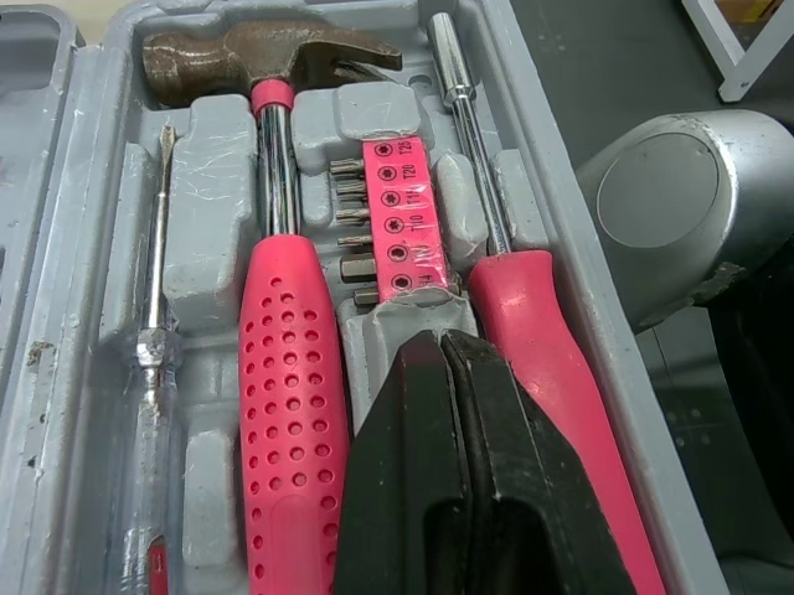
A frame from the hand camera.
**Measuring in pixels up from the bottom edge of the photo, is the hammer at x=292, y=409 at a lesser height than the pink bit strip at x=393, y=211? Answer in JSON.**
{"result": "yes"}

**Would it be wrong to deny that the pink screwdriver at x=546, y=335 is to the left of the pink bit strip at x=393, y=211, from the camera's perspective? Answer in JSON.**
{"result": "no"}

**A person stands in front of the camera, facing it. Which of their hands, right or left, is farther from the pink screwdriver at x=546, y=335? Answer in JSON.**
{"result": "right"}

